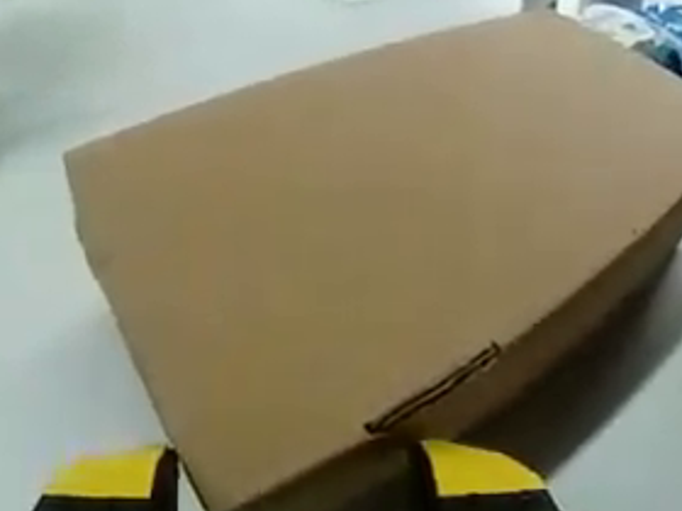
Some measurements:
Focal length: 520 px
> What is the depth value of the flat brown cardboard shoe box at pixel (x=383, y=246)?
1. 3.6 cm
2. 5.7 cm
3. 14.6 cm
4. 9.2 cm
3
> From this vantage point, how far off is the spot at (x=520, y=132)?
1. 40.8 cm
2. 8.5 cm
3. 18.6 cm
3
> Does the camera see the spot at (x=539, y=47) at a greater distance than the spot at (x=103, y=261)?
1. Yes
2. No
1
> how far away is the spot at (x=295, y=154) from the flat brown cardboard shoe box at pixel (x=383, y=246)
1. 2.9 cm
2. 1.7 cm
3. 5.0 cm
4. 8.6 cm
3
